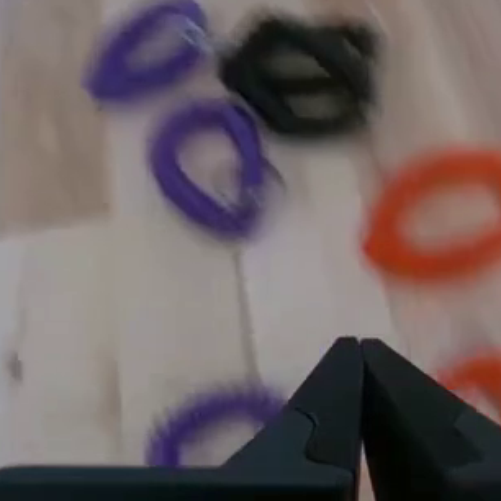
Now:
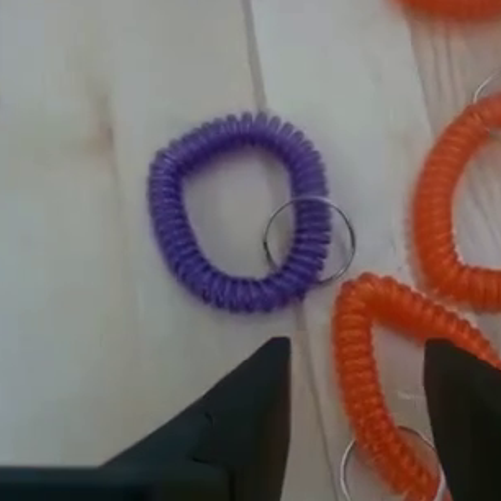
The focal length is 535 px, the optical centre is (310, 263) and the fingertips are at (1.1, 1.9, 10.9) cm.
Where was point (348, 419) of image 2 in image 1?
out of view
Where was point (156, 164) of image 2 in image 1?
[152, 433]
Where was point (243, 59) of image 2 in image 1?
[233, 324]
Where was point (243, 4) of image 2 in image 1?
[236, 269]
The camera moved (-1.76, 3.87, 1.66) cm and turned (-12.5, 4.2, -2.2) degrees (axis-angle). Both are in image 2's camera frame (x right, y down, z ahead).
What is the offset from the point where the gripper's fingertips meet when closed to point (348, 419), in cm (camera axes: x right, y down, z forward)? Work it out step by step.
Match in image 1: out of view, so can't triangulate
Depth by eye ≈ 13.1 cm
Right of the camera = (x - centre x) · depth / focal length = (348 - 310) · 13.1 / 535 = 0.9 cm
Down from the camera = (y - centre y) · depth / focal length = (419 - 263) · 13.1 / 535 = 3.8 cm
From the fingertips = (right, down, depth) - fingertips = (0.9, 3.8, 13.1) - (1.1, 1.9, 10.9) = (-0.2, 1.9, 2.2) cm
Would the fingertips close on that exact spot? no
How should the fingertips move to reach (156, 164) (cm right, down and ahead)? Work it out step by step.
Match in image 1: (152, 433)
Lens distortion: small
With the camera's turn undone = (152, 433) rotated by (12.5, -4.2, 2.2) degrees = (112, 307)
Shift in y = 307 - 164 = 143 px
Pixels from centre = 307 - 263 = 44 px
Depth = (focal length · move down - pixels from centre · move ahead) / shift = (535 · 3.87 - 44 · 1.66) / 143 = (2070.45 - 73.04) / 143 = 1997.41 / 143 = 14.0 cm
Right of the camera = (x - centre x) · depth / focal length = (156 - 310) · 14.0 / 535 = -4.0 cm
Down from the camera = (y - centre y) · depth / focal length = (164 - 263) · 14.0 / 535 = -2.6 cm
From the fingertips = (right, down, depth) - fingertips = (-4.0, -2.6, 14.0) - (1.1, 1.9, 10.9) = (-5.1, -4.5, 3.1) cm
Would the fingertips close on that exact spot? no
